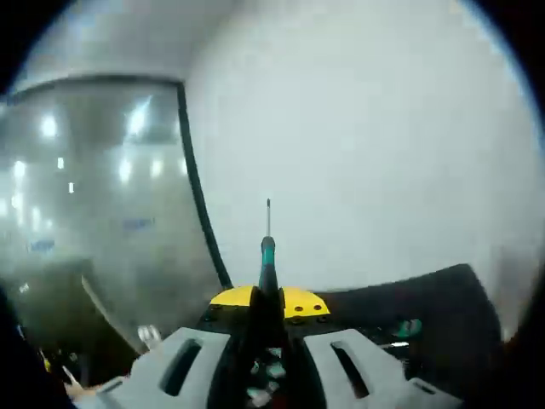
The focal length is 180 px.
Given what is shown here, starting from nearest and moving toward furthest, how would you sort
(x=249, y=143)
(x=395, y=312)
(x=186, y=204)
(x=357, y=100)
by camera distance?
(x=395, y=312), (x=357, y=100), (x=249, y=143), (x=186, y=204)

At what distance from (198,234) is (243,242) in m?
0.321

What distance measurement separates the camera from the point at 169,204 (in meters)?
0.940

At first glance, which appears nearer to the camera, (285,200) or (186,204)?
(285,200)

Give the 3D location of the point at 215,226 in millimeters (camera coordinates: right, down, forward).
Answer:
(-336, 134, 1064)

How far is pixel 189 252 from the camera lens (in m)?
0.968

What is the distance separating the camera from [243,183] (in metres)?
0.854

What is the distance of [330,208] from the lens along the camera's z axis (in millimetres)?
616

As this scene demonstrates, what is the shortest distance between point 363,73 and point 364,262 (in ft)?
2.193

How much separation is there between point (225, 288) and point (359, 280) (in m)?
0.842

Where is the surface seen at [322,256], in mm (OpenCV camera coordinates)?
(202, 203, 666)

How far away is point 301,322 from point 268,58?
3.007ft

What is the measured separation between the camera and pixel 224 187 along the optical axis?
947 millimetres

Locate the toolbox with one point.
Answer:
[409, 328]

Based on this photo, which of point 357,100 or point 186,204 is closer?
point 357,100

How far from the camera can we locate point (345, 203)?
0.579 metres

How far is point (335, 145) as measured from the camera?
56.1cm

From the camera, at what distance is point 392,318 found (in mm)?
309

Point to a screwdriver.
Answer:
(267, 256)
